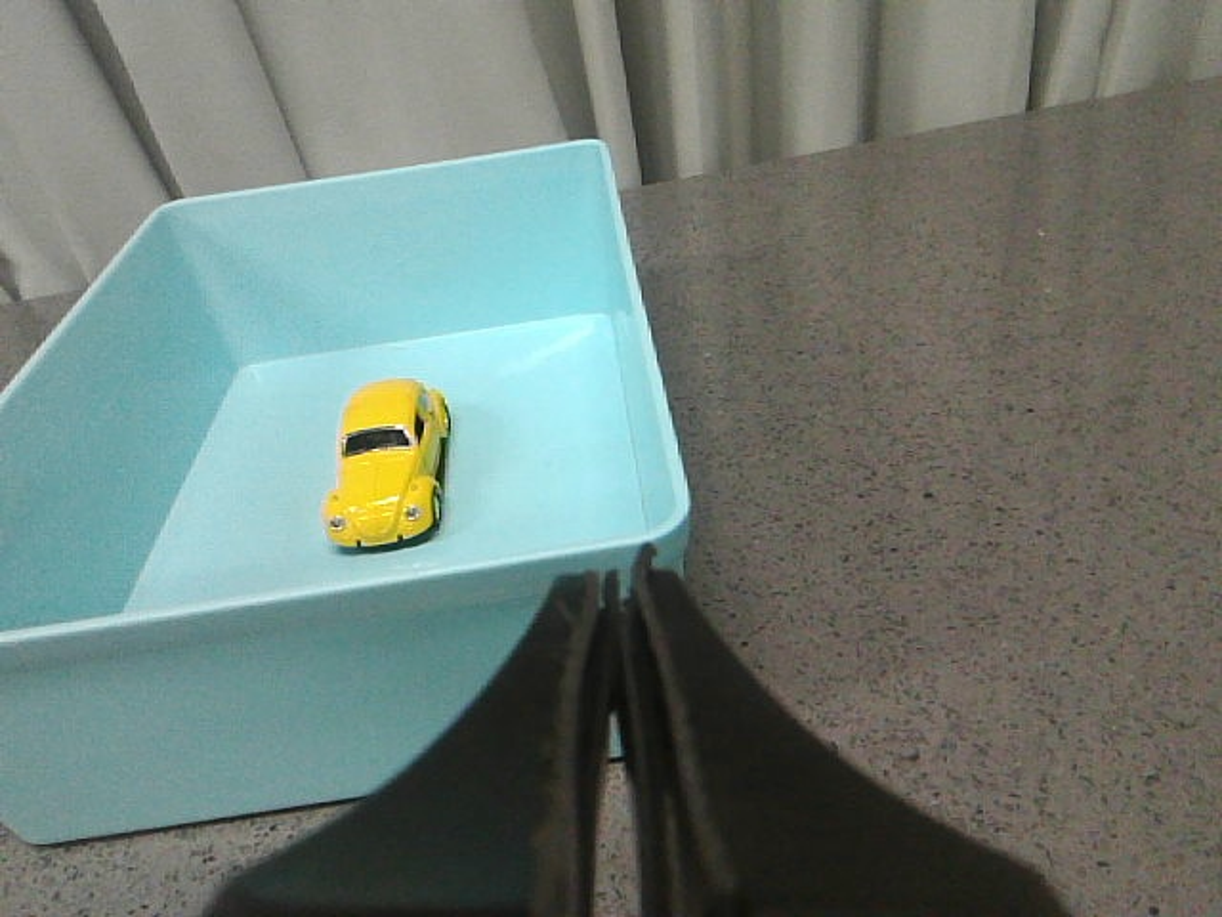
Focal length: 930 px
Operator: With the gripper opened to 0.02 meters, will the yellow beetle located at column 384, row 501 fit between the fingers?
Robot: No
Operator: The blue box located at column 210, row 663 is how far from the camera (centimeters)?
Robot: Roughly 25.1 centimeters
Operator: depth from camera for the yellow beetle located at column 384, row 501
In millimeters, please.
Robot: Roughly 390 millimeters
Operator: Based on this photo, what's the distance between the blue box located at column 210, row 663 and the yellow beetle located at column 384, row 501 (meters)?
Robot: Roughly 0.143 meters
